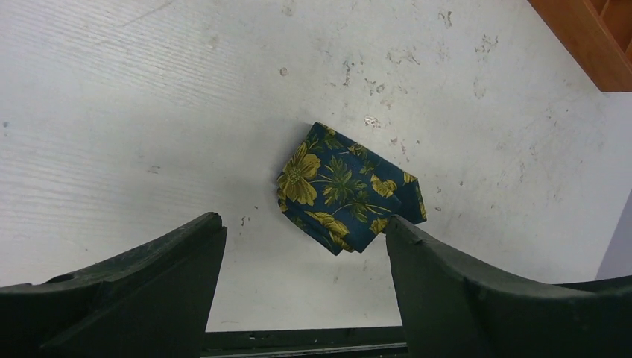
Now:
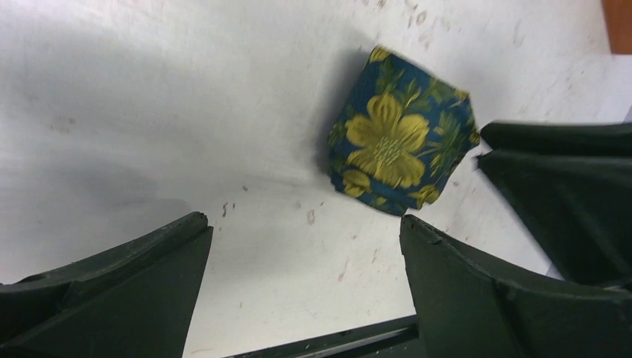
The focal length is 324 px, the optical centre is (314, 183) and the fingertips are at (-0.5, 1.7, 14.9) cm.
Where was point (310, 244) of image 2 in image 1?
[307, 250]
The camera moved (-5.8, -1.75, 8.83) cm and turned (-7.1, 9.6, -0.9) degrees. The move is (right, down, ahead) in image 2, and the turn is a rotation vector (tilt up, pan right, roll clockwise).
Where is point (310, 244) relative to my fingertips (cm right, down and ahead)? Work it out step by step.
In image 1: (307, 250)
Lens distortion: small
Corrected for the turn = (307, 250) rotated by (7.1, -9.6, 0.9) degrees = (252, 209)
Shift in x = 252 − 310 = -58 px
Pixels from centre = 252 − 314 = -62 px
Depth = (focal length × move right − pixels from centre × move ahead) ÷ shift = (324 × (-5.8) − (-62) × 8.83) ÷ (-58) = (-1879.2 − (-547.46)) ÷ (-58) = -1331.74 ÷ (-58) = 23.0 cm
Right of the camera = (x − centre x) × depth ÷ focal length = (310 − 314) × 23.0 ÷ 324 = -0.3 cm
Down from the camera = (y − centre y) × depth ÷ focal length = (244 − 183) × 23.0 ÷ 324 = 4.3 cm
Offset = (right, down, depth) − fingertips = (-0.3, 4.3, 23.0) − (-0.5, 1.7, 14.9) = (0.2, 2.6, 8.1) cm
Between the fingers? no
